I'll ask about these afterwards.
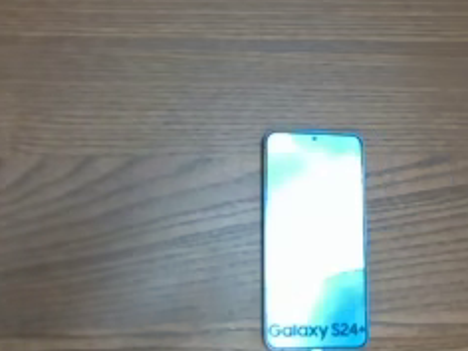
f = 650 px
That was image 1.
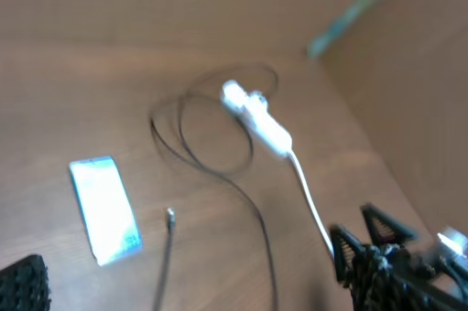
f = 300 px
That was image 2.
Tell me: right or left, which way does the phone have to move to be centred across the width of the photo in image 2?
Right.
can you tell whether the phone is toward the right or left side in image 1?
Right.
